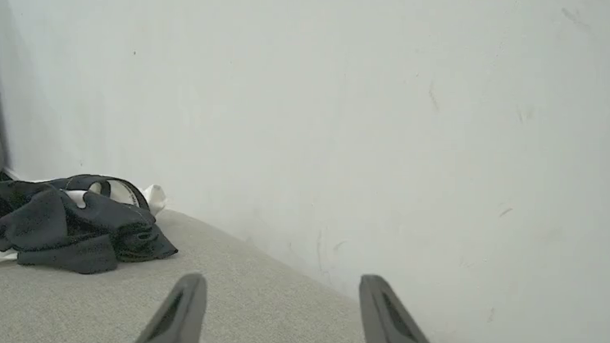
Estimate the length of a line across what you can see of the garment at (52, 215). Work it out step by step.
Actual size ≈ 9.1 cm
Edges: (50, 181), (57, 266)
Apparent size = sqrt((57 - 50)^2 + (266 - 181)^2) = 85 px
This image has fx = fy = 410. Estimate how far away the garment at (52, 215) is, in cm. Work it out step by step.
Depth = focal length * actual size / apparent size = 410 * 9.1 / 85 = 43.9 cm
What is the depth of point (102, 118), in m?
1.011
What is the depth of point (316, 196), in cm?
62.6
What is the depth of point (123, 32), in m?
0.841
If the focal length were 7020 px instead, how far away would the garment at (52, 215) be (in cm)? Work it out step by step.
Depth = focal length * actual size / apparent size = 7020 * 9.1 / 85 = 751.6 cm
